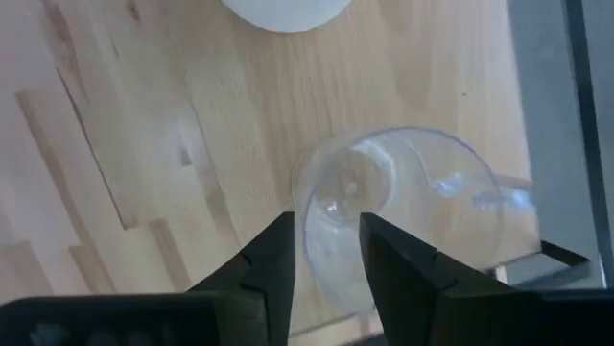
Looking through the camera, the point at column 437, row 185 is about 20.2 centimetres away.
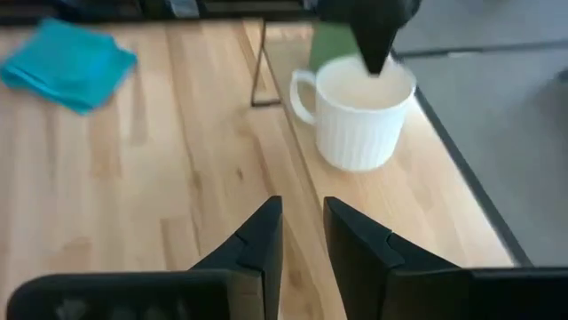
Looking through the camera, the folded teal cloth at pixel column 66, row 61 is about 48.2 centimetres away.
